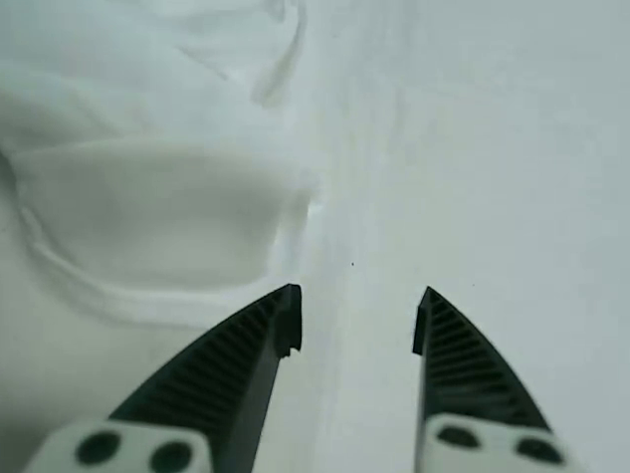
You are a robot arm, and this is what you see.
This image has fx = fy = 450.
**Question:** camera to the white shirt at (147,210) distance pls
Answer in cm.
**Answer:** It's roughly 19.1cm from the lens.

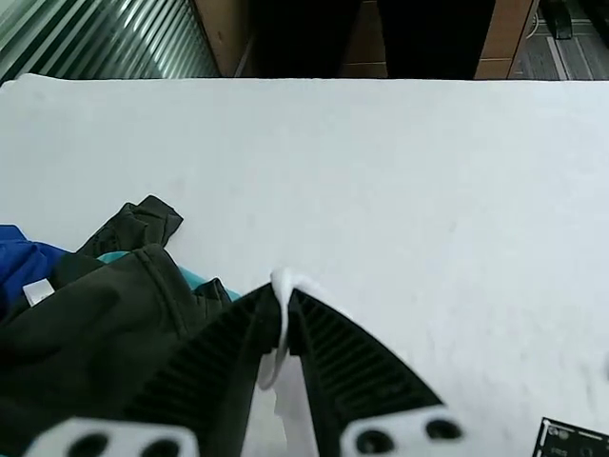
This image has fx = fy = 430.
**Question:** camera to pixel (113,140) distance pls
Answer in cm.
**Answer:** It's roughly 47.2cm from the lens.

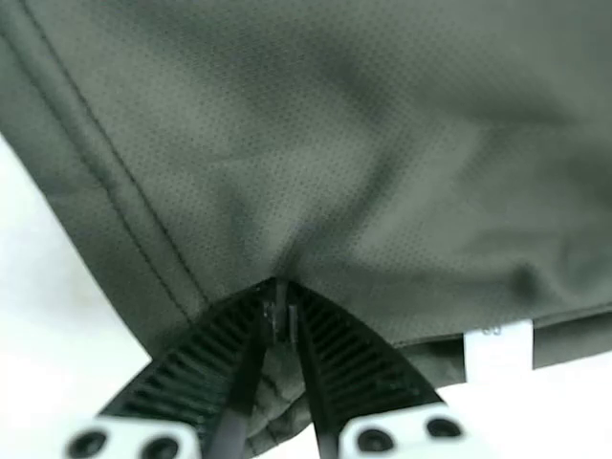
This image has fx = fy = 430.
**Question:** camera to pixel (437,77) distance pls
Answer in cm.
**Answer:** It's roughly 10.0cm from the lens.

